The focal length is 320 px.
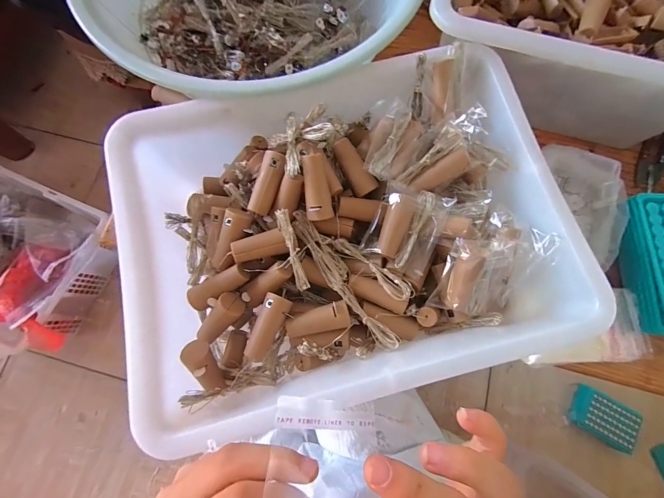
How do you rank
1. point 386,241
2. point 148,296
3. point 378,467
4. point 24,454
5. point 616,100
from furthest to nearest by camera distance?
point 24,454, point 616,100, point 386,241, point 148,296, point 378,467

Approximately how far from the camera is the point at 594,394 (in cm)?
74.4

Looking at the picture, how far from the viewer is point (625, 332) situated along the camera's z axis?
11.69 inches

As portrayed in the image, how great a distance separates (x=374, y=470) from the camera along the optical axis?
0.422 ft

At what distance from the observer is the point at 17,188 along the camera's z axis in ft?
2.73

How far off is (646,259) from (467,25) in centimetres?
26.6

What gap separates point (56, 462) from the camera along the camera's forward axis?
0.76 metres

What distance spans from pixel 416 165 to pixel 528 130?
3.57 inches

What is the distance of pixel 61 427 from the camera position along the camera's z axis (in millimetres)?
778

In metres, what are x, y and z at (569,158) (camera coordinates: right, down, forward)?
(0.236, -0.090, 0.315)

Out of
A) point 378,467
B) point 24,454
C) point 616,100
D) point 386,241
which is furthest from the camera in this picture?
point 24,454

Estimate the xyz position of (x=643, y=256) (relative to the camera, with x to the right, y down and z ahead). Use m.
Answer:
(0.290, 0.007, 0.295)

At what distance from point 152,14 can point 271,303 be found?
1.153ft

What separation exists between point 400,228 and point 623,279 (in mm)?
246

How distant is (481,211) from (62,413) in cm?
104.7

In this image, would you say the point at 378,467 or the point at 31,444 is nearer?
the point at 378,467

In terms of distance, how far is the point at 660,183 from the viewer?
1.137 ft

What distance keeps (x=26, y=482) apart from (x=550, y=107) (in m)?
1.24

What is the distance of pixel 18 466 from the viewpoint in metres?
0.76

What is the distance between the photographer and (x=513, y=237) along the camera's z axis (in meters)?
0.24

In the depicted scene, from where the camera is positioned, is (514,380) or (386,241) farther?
(514,380)

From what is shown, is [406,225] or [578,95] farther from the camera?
[578,95]

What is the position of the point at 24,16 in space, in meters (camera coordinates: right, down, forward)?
(-0.841, -0.634, 0.865)
